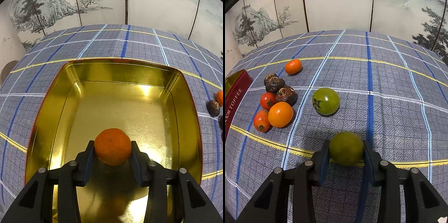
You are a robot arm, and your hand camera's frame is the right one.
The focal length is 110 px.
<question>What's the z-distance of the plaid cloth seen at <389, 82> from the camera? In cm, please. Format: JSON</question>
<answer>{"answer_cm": 17.9}</answer>
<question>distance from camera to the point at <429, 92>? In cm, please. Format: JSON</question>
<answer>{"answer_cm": 16.2}</answer>
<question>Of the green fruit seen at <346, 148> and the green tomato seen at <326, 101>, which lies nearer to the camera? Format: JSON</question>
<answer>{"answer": "green fruit"}</answer>
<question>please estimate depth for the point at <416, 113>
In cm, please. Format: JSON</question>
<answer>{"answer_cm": 13.7}</answer>
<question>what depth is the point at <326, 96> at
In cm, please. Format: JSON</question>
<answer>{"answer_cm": 12.7}</answer>
